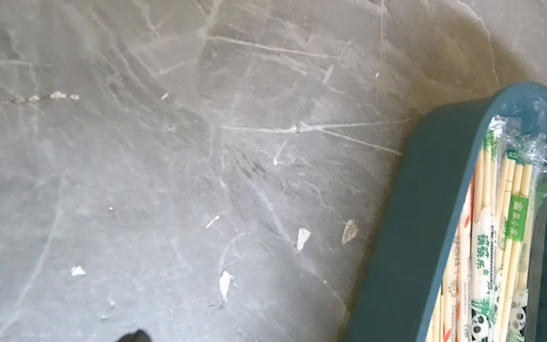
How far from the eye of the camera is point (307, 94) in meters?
0.213

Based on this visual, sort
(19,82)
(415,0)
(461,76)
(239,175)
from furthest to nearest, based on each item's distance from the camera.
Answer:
(461,76) → (415,0) → (239,175) → (19,82)

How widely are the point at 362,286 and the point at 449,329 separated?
58 mm

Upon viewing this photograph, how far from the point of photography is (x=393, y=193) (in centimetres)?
23.6

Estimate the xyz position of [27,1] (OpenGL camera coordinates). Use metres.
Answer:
(-0.088, 0.059, -0.164)

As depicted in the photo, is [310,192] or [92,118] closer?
[92,118]

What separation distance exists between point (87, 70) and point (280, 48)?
0.084 m

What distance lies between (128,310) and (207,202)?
0.051 meters

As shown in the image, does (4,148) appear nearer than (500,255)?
Yes

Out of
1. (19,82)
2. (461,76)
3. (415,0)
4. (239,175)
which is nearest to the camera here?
(19,82)

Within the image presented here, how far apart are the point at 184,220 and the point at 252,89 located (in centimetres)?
6.4

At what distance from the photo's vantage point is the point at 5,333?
175 millimetres

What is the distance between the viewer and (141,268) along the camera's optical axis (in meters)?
0.191

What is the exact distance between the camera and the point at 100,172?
180 mm

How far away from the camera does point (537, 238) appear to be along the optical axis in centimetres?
25.5

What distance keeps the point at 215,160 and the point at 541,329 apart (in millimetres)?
238

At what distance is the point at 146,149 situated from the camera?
0.186 meters

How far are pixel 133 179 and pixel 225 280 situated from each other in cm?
6.0

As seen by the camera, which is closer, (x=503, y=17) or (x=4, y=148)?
(x=4, y=148)

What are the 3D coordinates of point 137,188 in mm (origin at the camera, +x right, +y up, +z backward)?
(-54, -6, -187)

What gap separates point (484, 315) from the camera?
0.240 m

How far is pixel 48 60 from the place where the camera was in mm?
169

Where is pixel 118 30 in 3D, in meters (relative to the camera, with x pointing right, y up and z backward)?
(-0.061, 0.054, -0.177)
